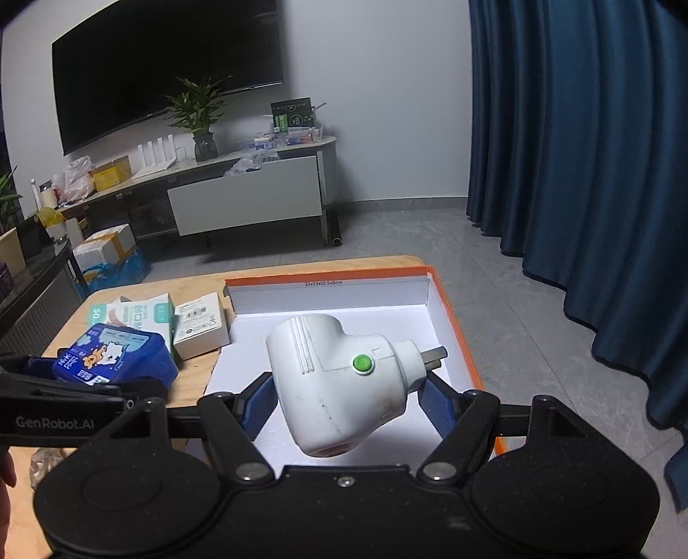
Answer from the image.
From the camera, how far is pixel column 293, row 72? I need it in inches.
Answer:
I'd say 48.4 in.
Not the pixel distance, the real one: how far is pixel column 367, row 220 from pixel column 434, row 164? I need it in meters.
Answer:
approx 0.482 m
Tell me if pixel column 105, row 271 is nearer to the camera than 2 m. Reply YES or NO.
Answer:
YES
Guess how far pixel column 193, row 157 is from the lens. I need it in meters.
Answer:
I'd say 1.381 m.
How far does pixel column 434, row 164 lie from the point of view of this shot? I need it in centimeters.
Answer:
The depth is 154.2 cm.
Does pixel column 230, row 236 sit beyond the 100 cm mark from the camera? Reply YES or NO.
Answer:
YES
